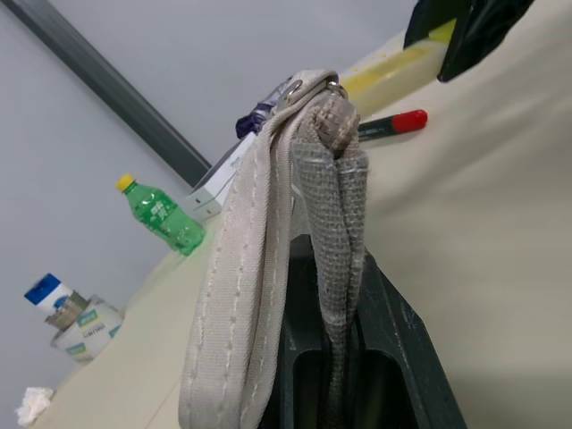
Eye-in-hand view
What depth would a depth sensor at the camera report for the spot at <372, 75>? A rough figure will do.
The spot at <372, 75> is at a depth of 18 cm.

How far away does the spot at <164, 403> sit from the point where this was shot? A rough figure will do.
Seen from the camera, the spot at <164, 403> lies at a depth of 28 cm.

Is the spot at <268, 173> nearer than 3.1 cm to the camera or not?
no

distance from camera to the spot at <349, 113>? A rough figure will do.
In this image, the depth of the spot at <349, 113> is roughly 7 cm.

